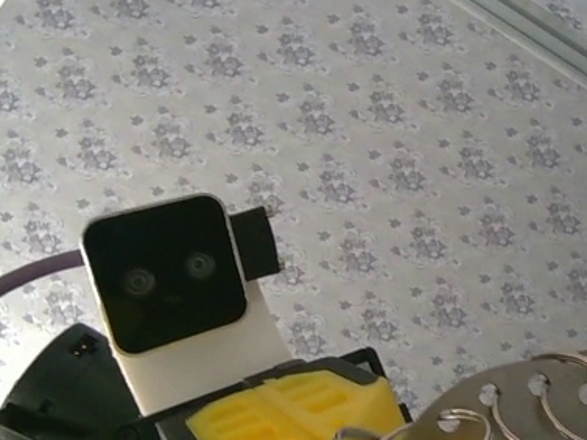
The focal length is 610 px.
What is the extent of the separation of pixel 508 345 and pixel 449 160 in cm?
23.9

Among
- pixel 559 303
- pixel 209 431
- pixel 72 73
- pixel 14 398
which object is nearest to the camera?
pixel 209 431

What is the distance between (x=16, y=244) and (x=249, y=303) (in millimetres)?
627

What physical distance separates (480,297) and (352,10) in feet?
1.269

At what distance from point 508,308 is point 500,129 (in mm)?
223

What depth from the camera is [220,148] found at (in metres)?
0.750

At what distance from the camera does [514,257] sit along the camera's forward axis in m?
0.722

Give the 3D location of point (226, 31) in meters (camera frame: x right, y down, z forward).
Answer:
(-0.078, -0.225, 0.766)

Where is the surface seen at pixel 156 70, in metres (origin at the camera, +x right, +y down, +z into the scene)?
(-0.160, -0.176, 0.763)

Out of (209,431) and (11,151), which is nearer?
(209,431)

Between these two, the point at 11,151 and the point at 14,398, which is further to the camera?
the point at 11,151

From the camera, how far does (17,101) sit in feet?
2.500

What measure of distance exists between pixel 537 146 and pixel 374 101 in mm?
212

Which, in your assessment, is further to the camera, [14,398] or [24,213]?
[24,213]

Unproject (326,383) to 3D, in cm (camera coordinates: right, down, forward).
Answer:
(0.8, 4.2, 15.3)

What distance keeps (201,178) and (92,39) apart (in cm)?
20.8

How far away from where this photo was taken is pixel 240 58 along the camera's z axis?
0.762 m

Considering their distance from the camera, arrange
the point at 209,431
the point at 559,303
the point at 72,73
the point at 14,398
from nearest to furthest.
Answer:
the point at 209,431
the point at 14,398
the point at 559,303
the point at 72,73

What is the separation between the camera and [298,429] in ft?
0.412

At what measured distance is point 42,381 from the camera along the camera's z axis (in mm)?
243

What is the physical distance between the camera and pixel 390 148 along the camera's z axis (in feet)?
2.439

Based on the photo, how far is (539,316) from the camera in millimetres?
713

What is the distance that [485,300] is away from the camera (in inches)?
28.25
